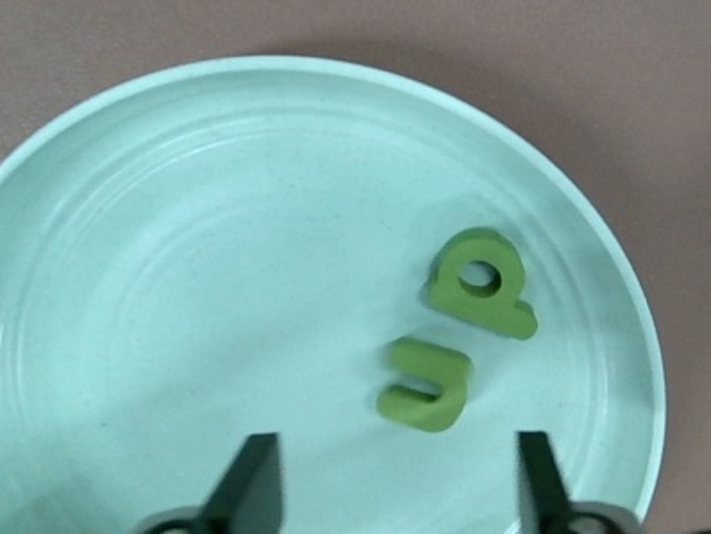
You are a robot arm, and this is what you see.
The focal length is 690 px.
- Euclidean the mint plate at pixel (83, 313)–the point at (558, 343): 13.8 centimeters
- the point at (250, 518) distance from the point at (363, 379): 7.6 centimeters
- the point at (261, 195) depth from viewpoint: 19.6 centimeters
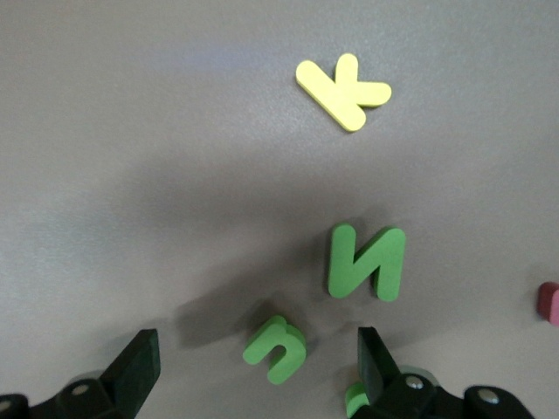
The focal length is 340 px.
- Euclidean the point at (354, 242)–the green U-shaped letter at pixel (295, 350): 5.5 centimeters
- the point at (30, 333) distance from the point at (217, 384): 9.2 centimeters
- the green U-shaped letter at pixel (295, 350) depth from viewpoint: 14.8 centimeters
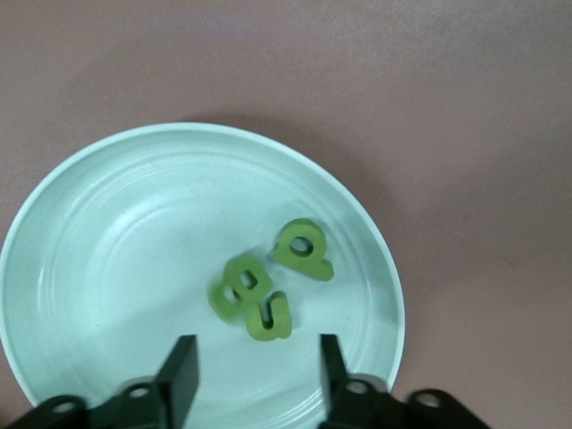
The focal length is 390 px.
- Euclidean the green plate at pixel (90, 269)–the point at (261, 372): 11.0 centimeters
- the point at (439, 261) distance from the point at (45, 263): 20.5 centimeters
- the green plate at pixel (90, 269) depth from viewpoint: 20.7 centimeters
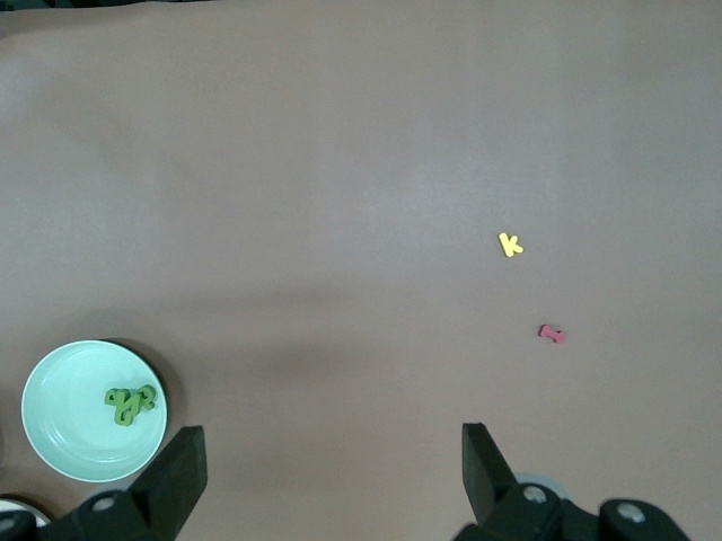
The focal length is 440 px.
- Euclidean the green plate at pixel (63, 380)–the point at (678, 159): 89.6 centimeters
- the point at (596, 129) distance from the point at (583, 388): 35.5 centimeters
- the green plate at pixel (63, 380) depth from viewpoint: 60.6 centimeters
